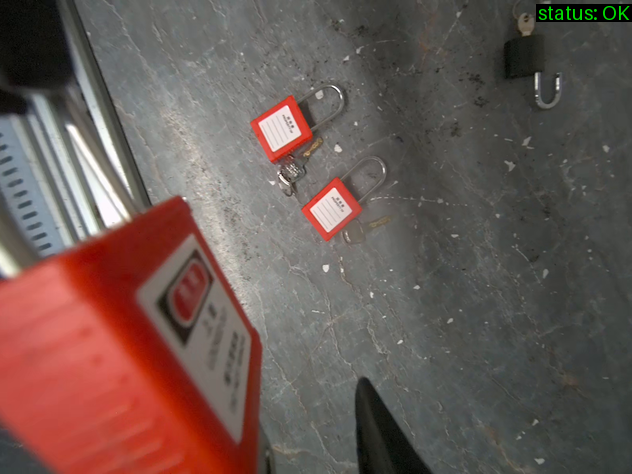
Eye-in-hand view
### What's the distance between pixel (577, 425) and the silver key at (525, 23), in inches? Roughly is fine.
16

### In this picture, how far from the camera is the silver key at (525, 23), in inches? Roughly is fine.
10

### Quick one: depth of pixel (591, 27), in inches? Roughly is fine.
10

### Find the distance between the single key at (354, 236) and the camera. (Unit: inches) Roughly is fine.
11

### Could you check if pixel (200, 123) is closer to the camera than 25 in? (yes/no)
yes

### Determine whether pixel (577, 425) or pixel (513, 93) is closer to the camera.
pixel (513, 93)

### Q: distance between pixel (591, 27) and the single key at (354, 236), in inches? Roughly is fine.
11

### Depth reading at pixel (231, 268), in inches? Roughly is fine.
11

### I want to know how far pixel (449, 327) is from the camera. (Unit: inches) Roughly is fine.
11

